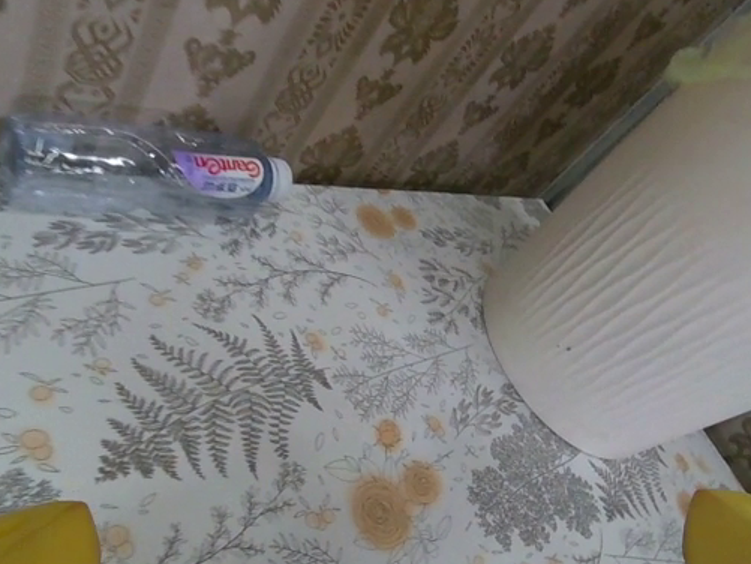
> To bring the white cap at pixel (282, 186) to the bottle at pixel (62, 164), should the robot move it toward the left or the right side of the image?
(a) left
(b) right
a
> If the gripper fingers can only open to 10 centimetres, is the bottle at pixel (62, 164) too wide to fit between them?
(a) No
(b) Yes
a
